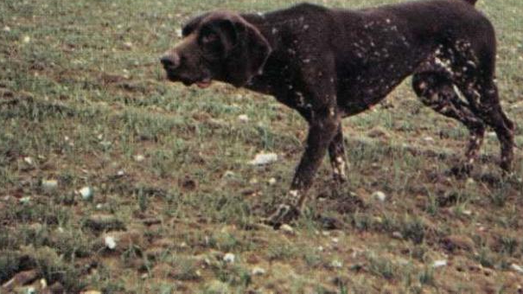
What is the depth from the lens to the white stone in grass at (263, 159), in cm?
600.8
